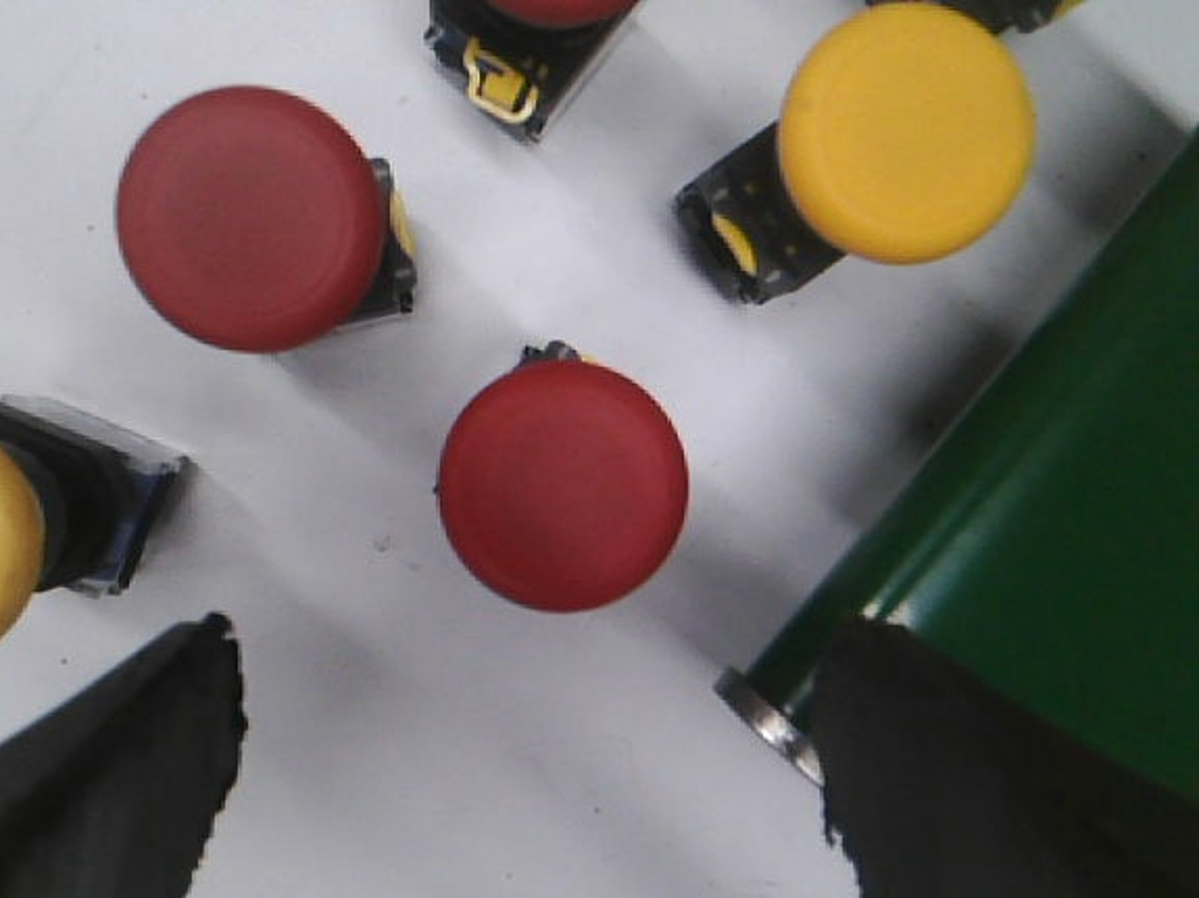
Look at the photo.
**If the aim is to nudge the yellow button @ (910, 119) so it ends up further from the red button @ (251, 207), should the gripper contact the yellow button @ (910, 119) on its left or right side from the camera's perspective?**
Left

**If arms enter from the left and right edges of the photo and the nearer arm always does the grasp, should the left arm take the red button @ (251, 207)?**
Yes

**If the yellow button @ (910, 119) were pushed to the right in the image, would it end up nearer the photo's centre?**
No

